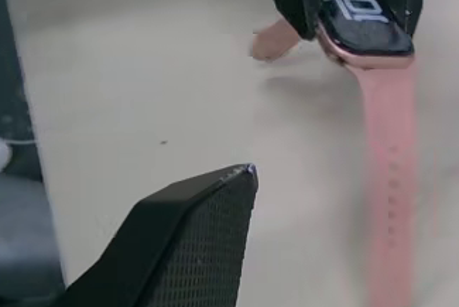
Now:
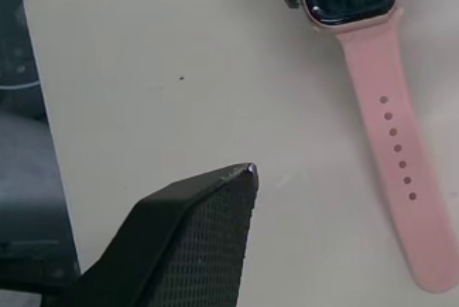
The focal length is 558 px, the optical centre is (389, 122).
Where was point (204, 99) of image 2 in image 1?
[185, 159]
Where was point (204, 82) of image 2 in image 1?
[185, 144]
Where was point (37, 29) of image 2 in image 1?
[38, 104]
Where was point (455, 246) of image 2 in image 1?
[409, 281]
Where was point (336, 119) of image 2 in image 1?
[303, 171]
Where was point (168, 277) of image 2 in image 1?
on the gripper
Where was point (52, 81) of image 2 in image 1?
[52, 150]
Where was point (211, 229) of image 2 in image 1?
on the gripper
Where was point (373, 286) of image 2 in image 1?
out of view
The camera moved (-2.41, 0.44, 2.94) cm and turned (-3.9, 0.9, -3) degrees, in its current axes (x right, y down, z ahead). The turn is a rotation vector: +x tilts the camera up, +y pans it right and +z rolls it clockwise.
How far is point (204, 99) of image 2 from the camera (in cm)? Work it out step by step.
Same point in image 1: (185, 159)
Lens distortion: small
Without the rotation = (185, 159) rotated by (3.9, -0.9, 3) degrees = (175, 110)
Shift in x = 175 - 204 = -29 px
Pixels from centre = 175 - 389 = -214 px
Depth = (focal length · move right - pixels from centre · move ahead) / shift = (558 · (-2.41) - (-214) · 2.94) / (-29) = (-1344.78 - (-629.16)) / (-29) = -715.62 / (-29) = 24.7 cm
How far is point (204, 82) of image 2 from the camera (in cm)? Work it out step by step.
Same point in image 1: (185, 144)
Lens distortion: small
Without the rotation = (185, 144) rotated by (3.9, -0.9, 3) degrees = (175, 95)
Shift in x = 175 - 204 = -29 px
Pixels from centre = 175 - 389 = -214 px
Depth = (focal length · move right - pixels from centre · move ahead) / shift = (558 · (-2.41) - (-214) · 2.94) / (-29) = (-1344.78 - (-629.16)) / (-29) = -715.62 / (-29) = 24.7 cm
